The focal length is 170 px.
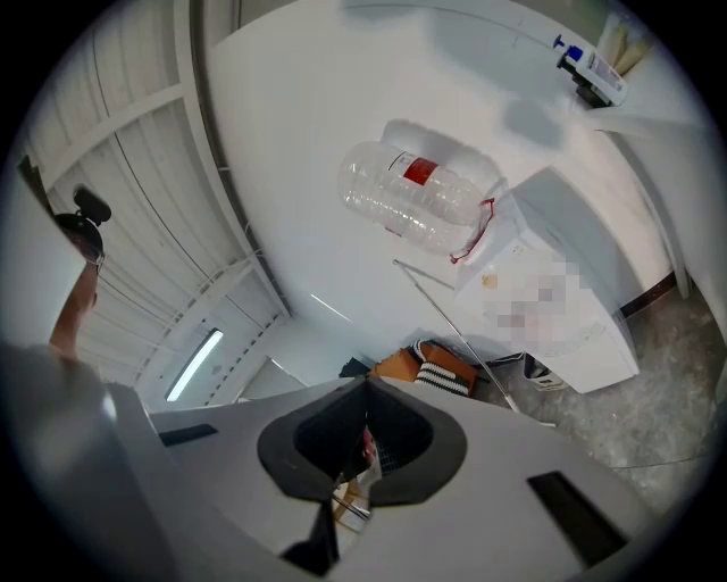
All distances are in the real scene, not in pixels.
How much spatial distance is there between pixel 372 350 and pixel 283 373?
2.14 metres

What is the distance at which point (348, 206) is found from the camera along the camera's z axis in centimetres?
51.3

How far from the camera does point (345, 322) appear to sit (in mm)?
2134

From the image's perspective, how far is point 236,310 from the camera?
2.34 metres

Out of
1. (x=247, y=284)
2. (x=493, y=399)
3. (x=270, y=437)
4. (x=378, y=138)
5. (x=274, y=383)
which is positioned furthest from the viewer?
(x=274, y=383)

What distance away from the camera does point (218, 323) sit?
2079mm

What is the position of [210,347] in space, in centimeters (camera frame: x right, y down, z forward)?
(-195.5, 69.3, 166.8)

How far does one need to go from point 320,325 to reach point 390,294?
2175 mm

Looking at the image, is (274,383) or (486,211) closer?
(486,211)

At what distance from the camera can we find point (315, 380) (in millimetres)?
3036

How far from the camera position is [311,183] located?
806 millimetres

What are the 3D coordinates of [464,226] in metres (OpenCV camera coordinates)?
(0.270, -0.181, 0.421)

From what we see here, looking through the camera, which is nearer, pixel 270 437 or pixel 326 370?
pixel 270 437

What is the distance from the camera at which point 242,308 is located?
244.2 centimetres

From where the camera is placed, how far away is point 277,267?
6.825 feet

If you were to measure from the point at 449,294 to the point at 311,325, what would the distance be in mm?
3120

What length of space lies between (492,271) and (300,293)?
2.33 m

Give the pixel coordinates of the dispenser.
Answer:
[568, 284]
